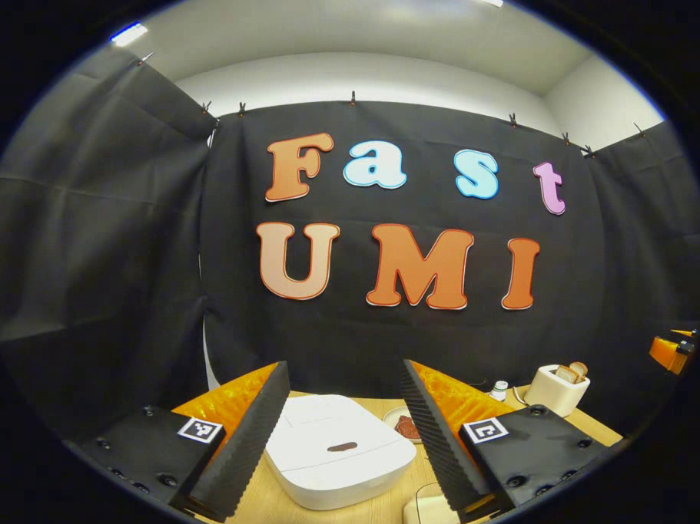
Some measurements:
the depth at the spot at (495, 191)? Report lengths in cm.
80.8 cm, roughly.
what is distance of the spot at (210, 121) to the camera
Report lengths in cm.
Around 90.0 cm.
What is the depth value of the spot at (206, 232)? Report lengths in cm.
I'd estimate 92.0 cm.
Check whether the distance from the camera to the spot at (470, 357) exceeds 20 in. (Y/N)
Y
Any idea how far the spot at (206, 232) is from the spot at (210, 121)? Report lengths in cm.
Approximately 67.0 cm.
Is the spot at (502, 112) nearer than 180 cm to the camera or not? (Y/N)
Y
